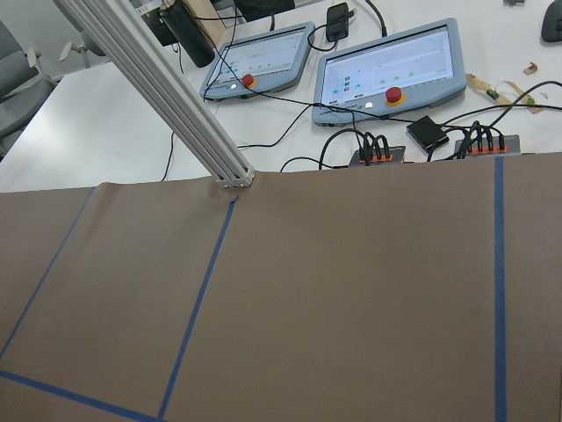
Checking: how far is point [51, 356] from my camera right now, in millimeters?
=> 673
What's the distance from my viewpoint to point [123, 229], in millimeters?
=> 776
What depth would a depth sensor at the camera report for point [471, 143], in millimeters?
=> 607
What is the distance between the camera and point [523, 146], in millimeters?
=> 635
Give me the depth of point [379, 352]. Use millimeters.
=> 458
